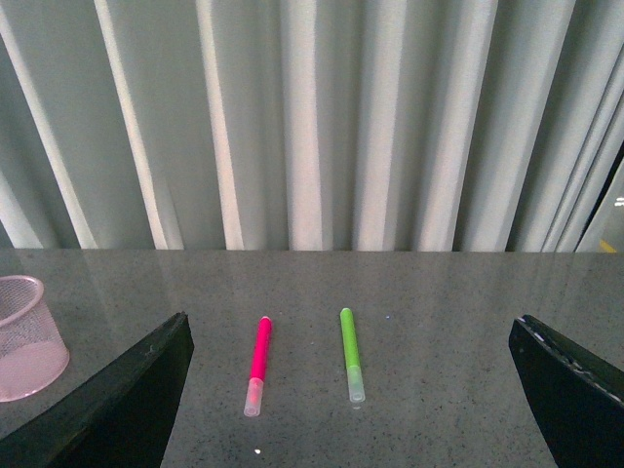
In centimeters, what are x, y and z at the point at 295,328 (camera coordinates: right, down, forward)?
(-2.1, 11.4, 49.6)

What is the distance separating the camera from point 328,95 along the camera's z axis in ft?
1.798

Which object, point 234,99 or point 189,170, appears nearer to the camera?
point 234,99

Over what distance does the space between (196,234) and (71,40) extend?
1.109 feet

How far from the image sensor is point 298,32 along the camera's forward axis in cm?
49.9

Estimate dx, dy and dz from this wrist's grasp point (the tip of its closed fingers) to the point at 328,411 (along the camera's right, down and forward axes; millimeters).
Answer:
(8, 151, 287)

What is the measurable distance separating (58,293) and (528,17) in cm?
74.3

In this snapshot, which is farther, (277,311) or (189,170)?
(189,170)

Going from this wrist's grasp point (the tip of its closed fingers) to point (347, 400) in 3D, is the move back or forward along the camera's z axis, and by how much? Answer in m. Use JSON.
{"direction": "forward", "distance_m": 0.299}

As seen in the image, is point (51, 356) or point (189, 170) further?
point (189, 170)

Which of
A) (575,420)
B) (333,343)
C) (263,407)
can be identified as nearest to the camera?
(575,420)

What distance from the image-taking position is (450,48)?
0.512 metres

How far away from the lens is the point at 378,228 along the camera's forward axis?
65.5cm

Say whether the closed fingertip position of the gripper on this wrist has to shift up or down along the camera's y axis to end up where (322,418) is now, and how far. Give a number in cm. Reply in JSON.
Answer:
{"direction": "down", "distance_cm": 15.5}

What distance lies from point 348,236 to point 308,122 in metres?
0.231

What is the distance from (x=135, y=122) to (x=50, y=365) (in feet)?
1.084

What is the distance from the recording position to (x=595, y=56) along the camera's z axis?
0.492 m

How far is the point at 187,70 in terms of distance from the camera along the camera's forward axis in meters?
0.556

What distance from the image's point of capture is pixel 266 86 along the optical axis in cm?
57.7

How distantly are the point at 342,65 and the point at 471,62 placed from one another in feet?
0.569

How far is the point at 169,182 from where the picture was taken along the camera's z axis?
628 millimetres

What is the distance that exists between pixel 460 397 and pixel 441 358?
55 mm

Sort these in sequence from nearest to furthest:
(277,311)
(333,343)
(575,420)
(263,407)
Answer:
(575,420), (263,407), (333,343), (277,311)

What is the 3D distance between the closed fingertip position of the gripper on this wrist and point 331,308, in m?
0.438

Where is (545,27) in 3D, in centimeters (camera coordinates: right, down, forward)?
(29.0, -26.2, 47.8)

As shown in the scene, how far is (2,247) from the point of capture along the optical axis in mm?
701

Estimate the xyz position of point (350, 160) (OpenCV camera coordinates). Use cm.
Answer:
(6.2, -12.8, 63.5)
